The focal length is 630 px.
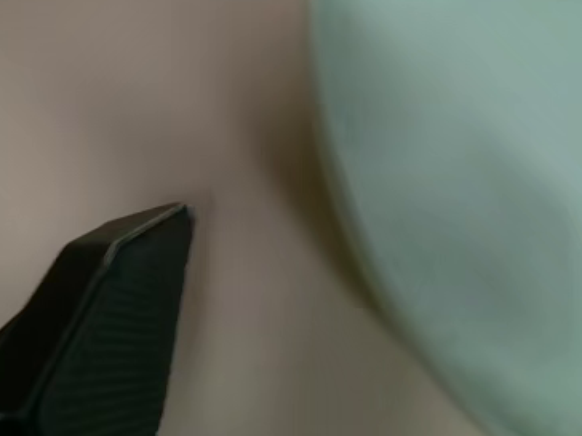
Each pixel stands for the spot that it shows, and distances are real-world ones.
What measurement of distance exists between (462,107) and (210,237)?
0.071 metres

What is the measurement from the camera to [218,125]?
12.7 cm

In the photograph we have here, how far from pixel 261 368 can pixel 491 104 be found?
88mm

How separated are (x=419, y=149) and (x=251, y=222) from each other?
0.042m

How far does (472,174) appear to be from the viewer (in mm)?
143

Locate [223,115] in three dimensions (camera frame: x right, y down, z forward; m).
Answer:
(-0.013, -0.021, 0.128)

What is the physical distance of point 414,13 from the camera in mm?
154

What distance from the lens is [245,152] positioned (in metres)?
0.127

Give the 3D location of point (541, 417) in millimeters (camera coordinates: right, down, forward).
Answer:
(50, 40, 124)

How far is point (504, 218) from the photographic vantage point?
5.59 inches

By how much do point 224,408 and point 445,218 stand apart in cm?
6.0

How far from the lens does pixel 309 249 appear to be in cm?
12.6

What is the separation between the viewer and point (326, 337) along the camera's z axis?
120mm

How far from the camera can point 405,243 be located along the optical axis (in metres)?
0.127
